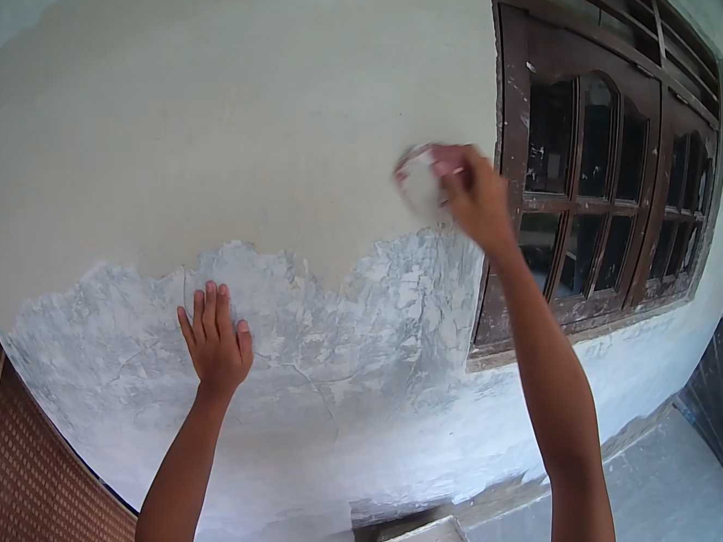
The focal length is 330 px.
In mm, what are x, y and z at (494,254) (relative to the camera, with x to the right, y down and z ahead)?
(146, -20, 346)

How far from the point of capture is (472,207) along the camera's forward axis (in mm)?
351

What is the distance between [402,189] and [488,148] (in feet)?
0.453

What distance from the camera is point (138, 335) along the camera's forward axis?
41.6 cm

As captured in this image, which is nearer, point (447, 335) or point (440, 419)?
point (447, 335)

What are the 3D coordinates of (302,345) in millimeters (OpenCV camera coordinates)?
(-87, 111, 483)

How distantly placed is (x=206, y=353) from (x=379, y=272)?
0.270 metres

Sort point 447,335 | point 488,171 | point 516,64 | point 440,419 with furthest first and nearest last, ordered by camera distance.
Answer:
1. point 440,419
2. point 447,335
3. point 516,64
4. point 488,171

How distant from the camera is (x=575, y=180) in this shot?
1.642 feet

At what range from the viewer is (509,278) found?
33.7 cm

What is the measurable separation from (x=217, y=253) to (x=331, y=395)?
309mm

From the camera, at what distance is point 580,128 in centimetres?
46.0

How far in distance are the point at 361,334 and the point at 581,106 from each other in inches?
21.94

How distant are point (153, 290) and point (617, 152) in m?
0.865

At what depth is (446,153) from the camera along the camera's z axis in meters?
0.371

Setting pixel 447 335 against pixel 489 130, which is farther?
pixel 447 335

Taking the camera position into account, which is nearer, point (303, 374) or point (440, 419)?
point (303, 374)

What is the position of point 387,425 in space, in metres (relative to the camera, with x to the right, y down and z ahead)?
(0.056, 0.306, 0.614)

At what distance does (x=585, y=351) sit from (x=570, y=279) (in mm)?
2823

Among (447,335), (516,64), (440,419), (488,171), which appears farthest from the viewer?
(440,419)

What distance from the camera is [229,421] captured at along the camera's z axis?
527 mm

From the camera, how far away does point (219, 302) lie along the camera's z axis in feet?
1.348

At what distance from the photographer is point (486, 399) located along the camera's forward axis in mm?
644
